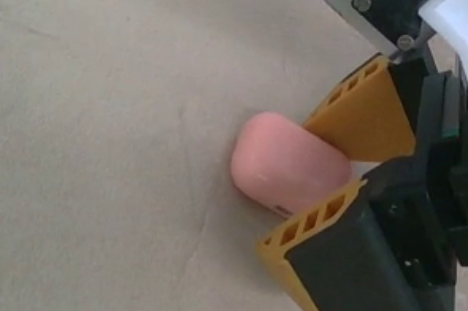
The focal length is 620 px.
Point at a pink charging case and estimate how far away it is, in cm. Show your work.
Pixel: (284, 167)
Endpoints: (263, 204), (309, 133)
Span in pixels = sqrt((309 - 263)^2 + (204 - 133)^2) = 85 px
Actual span: about 4.0 cm
Depth = focal length * actual span / span in pixels = 620 * 4.0 / 85 = 29.2 cm
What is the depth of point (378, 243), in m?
0.200
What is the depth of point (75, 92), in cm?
26.0
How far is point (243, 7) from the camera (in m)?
0.348
